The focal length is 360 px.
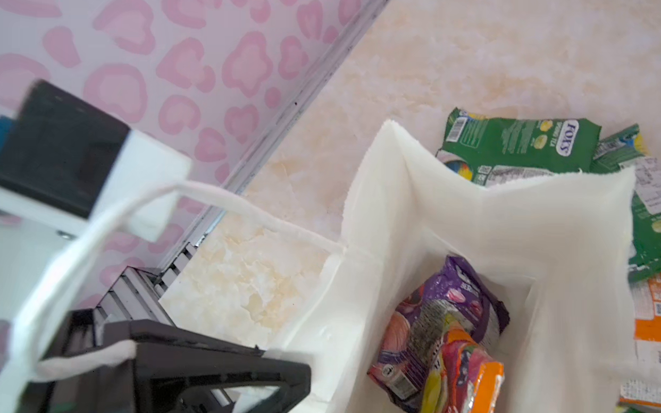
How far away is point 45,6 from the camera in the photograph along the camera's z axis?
401mm

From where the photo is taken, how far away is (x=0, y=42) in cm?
39.2

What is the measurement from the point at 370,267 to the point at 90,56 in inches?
17.05

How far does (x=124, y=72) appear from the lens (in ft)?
1.554

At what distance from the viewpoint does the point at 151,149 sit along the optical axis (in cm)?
12.1

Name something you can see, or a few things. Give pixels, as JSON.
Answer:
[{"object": "purple pouch", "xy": [444, 311]}, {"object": "fruit-print pouch", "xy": [457, 395]}, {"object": "white cord handle", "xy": [98, 235]}]

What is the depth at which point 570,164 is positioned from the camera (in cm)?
36.6

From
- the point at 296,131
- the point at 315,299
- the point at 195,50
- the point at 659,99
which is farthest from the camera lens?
the point at 296,131

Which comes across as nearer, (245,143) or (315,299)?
(315,299)

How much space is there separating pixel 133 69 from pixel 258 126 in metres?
0.209

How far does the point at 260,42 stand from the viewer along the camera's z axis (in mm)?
580

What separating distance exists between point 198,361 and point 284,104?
22.46 inches

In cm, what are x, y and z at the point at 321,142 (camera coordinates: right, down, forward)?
(-1.1, -8.6, 54.5)

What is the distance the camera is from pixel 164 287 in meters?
0.582

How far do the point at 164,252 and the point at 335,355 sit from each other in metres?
0.520

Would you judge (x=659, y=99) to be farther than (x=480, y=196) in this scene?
Yes

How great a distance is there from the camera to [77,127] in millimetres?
113

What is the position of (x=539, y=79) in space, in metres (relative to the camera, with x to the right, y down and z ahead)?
(0.267, -0.148, 0.453)
